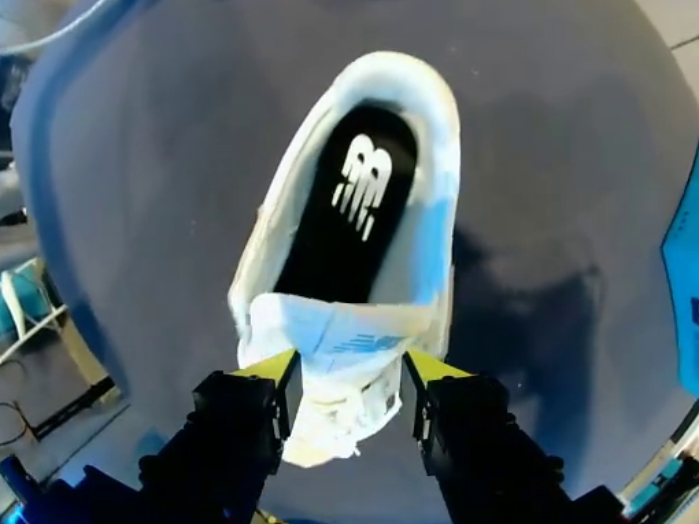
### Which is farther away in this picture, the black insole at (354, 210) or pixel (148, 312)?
pixel (148, 312)

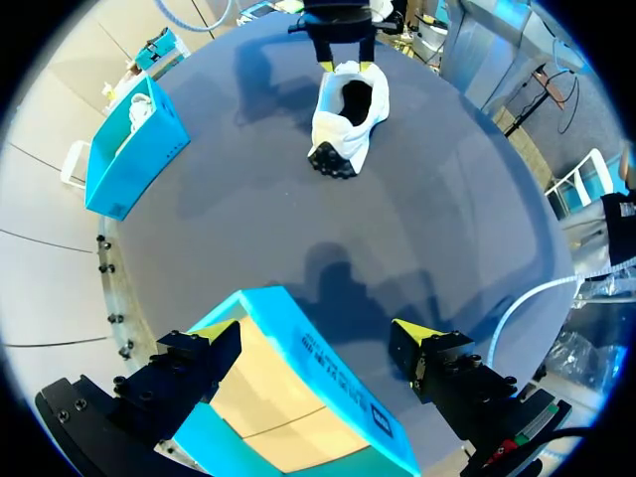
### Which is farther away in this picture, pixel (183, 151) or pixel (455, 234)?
pixel (183, 151)

